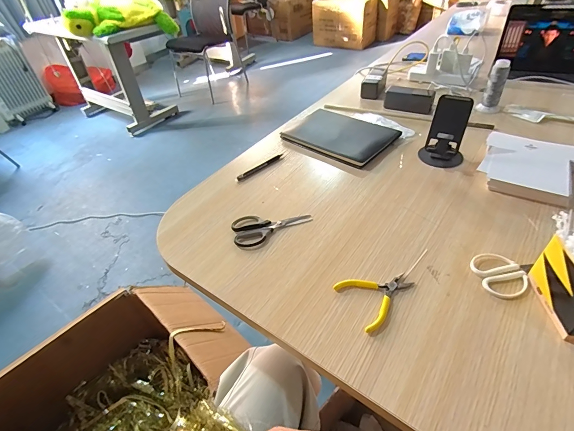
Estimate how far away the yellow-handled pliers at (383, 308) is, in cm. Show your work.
Opposite edges: (333, 288), (414, 283)
Actual size across the view ≈ 12.3 cm
Size in the image = √((414 − 333)² + (288 − 283)²) = 81 px
Focal length ≈ 320 px
Depth = focal length × actual size / size in the image = 320 × 12.3 / 81 = 48.6 cm
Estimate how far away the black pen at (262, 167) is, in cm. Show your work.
Opposite edges: (236, 180), (282, 155)
Actual size across the view ≈ 12.4 cm
Size in the image = √((282 − 236)² + (180 − 155)²) = 52 px
Depth = focal length × actual size / size in the image = 320 × 12.4 / 52 = 76.3 cm
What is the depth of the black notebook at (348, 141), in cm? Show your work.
Opposite edges: (280, 137), (401, 132)
Actual size across the view ≈ 31.5 cm
Size in the image = √((401 − 280)² + (137 − 132)²) = 121 px
Depth = focal length × actual size / size in the image = 320 × 31.5 / 121 = 83.3 cm
